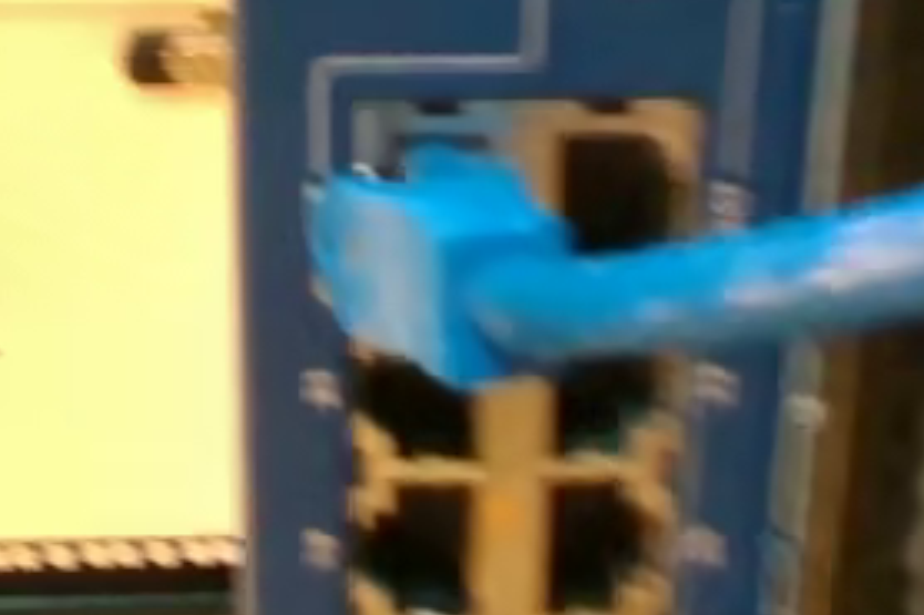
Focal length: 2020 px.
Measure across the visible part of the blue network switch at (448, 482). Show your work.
Actual span ~ 4.4 cm
Edge pixels: (250, 482), (792, 482)
Span in the image = 792 - 250 = 542 px
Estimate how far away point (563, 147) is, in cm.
15.6
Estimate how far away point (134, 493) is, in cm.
292.4
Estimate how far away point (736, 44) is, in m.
0.153
